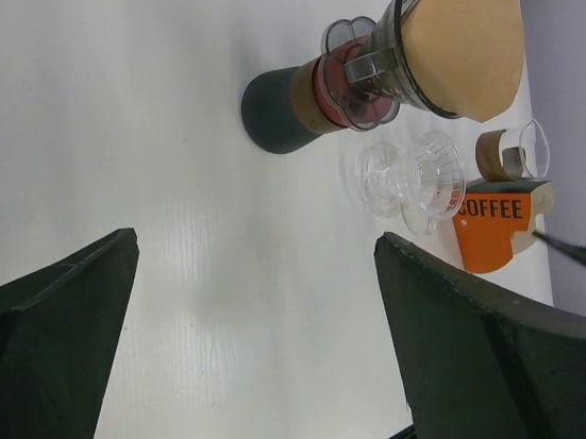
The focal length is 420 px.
distance from fingertips to the tan paper filter (inches):
8.2
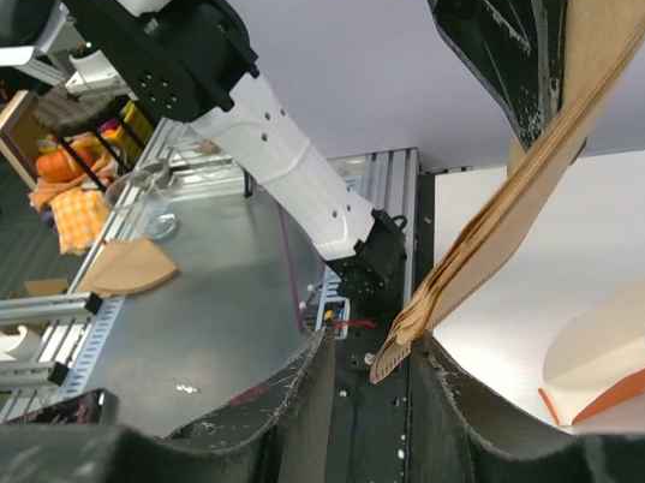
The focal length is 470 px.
distance from fingertips to the thin brown paper sheet seen at <613, 16> (inches):
4.6
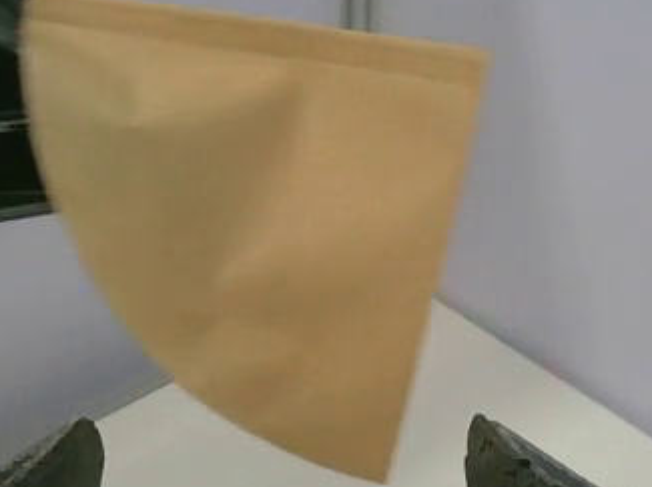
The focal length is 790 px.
distance from fingertips to the tan paper filter (inches):
3.0
